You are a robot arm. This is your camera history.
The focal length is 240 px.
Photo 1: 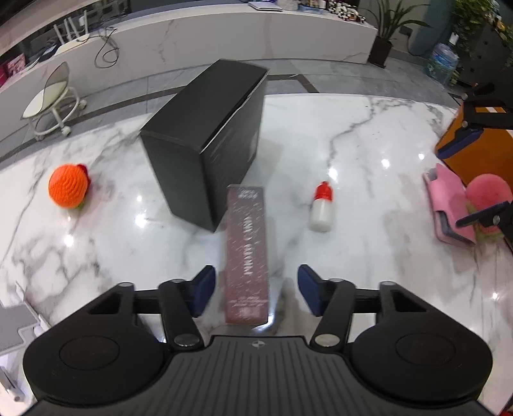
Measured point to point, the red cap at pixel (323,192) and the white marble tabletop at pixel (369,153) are 110mm apart.
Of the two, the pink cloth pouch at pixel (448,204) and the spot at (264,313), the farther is the pink cloth pouch at pixel (448,204).
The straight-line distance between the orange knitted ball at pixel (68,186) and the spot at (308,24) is 1372mm.
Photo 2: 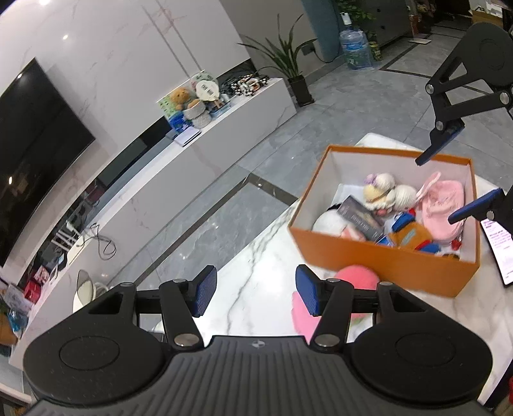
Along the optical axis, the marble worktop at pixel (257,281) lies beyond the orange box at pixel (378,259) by 161mm.
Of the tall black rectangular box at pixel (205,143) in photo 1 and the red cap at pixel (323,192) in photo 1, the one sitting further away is the red cap.
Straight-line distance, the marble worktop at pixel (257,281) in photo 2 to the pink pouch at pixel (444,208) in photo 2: 386mm.
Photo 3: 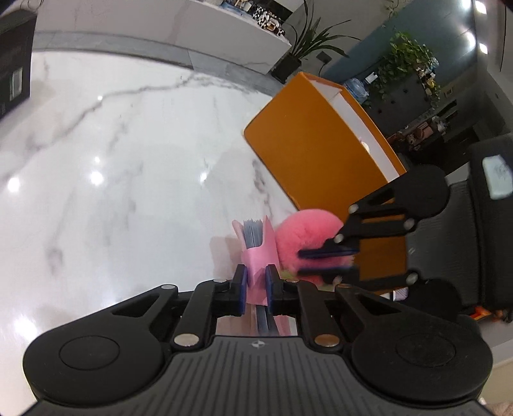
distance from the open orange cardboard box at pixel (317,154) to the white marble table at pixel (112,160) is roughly 212mm
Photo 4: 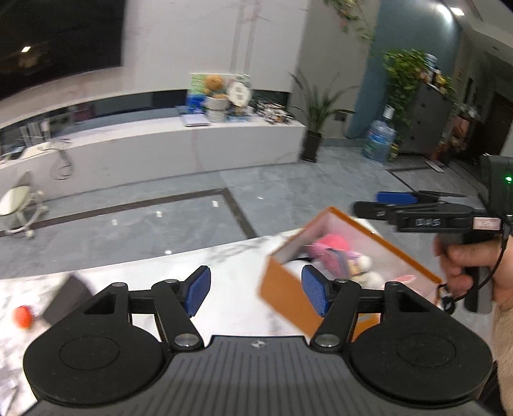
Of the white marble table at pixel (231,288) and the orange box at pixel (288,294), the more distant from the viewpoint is the white marble table.
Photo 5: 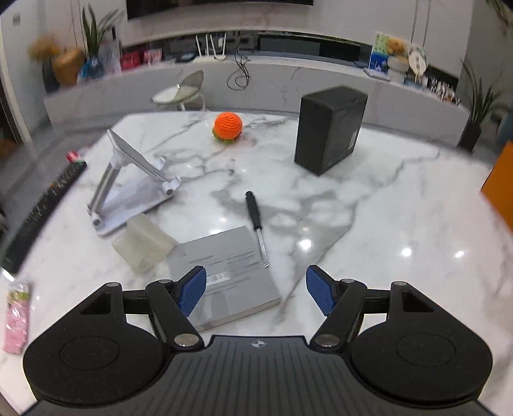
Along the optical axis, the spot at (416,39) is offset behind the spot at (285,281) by 811mm.
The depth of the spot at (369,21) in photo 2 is 1555mm.
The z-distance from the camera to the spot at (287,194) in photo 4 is 1397mm.
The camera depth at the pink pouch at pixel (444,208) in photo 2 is 330mm.
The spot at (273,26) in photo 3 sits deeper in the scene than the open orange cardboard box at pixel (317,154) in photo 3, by 924mm.
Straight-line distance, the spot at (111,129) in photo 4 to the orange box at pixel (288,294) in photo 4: 1371mm.
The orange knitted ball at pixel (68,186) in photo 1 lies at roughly 167mm from the camera.
